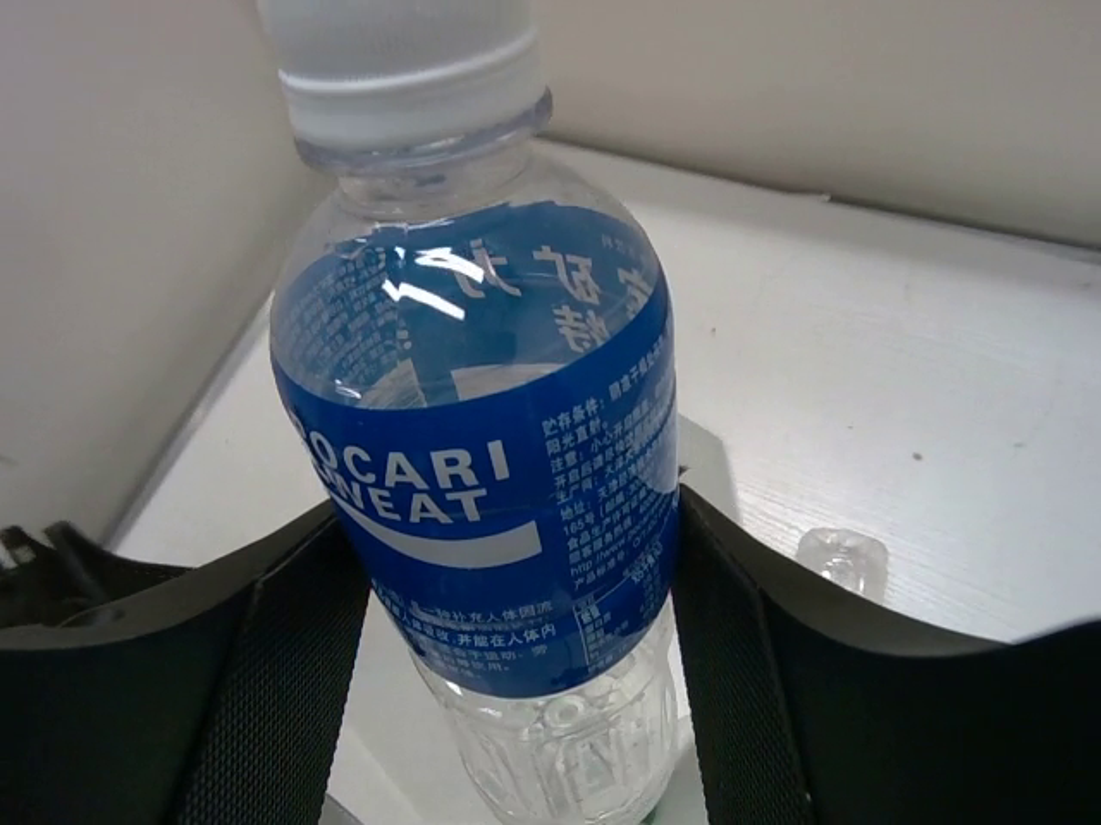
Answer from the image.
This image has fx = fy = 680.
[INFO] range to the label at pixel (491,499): 9.2 cm
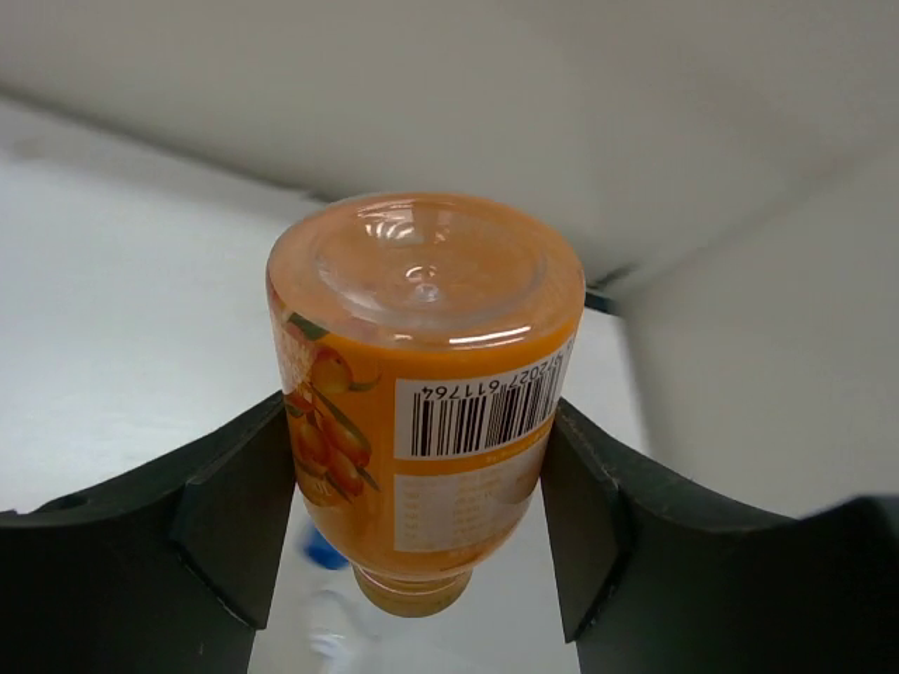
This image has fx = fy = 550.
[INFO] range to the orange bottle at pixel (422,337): 8.4 cm
